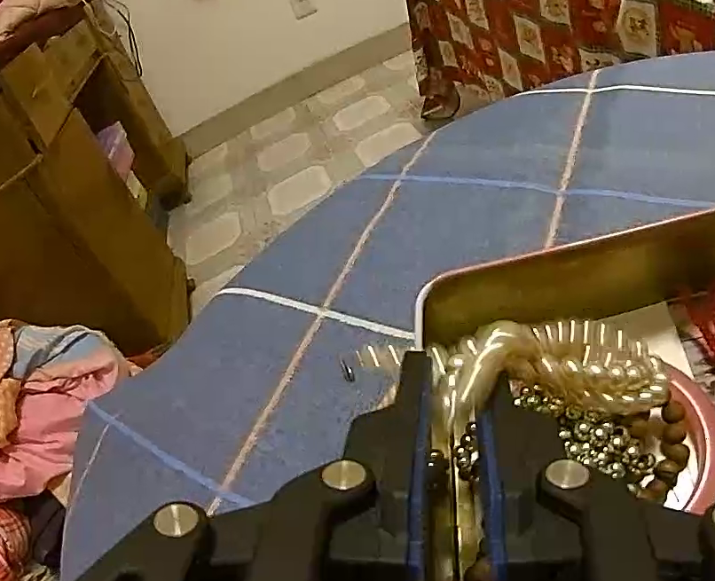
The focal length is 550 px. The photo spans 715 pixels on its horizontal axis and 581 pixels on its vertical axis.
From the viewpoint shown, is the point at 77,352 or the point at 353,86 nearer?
the point at 77,352

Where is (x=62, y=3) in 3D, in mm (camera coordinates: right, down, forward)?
(-795, -691, 1113)

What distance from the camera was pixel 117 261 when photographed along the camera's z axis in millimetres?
1045

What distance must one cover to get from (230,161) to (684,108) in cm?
184.0

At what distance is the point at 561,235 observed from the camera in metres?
0.229

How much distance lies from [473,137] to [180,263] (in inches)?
47.74

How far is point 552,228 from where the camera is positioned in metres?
0.234

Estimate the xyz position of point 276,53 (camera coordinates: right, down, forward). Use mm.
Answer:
(-339, -901, 1963)

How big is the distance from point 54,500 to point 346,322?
2.879ft

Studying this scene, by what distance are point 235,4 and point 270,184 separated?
0.749m

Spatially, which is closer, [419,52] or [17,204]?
[17,204]

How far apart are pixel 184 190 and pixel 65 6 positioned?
0.802 metres

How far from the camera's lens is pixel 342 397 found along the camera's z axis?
0.704 feet

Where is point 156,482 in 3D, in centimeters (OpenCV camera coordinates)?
(-8.8, 8.3, 21.5)

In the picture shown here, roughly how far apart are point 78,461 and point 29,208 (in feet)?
2.592

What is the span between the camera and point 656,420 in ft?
0.451

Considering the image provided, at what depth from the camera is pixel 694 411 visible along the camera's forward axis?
0.146m

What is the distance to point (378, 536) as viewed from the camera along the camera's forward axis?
0.243 ft

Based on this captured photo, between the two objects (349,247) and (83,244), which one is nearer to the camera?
(349,247)

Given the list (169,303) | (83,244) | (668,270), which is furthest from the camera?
(169,303)

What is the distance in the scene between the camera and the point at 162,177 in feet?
5.750

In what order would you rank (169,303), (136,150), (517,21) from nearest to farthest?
(517,21) → (169,303) → (136,150)

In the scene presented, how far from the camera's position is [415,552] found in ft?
0.233
